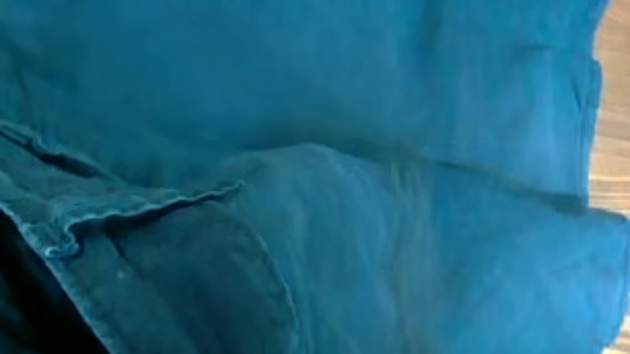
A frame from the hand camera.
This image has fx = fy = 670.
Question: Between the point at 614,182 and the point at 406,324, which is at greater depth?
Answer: the point at 614,182

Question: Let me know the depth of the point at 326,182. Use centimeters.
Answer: 35.4 centimeters

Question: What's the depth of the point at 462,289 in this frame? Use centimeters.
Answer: 41.0 centimeters

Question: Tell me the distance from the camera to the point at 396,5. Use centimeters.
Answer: 42.6 centimeters

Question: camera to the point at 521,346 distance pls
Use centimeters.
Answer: 43.3 centimeters

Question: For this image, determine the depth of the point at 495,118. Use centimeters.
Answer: 45.5 centimeters

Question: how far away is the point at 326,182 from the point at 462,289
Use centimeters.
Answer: 12.0 centimeters

